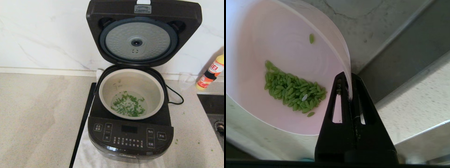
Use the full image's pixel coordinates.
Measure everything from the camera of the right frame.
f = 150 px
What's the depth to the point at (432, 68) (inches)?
8.9 inches

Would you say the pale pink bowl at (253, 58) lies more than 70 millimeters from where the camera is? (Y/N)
Y

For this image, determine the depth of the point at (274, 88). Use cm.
16.5 centimeters

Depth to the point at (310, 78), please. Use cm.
16.9 centimeters

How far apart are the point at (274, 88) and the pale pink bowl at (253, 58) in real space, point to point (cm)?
3.8 centimeters

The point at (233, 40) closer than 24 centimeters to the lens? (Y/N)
Y

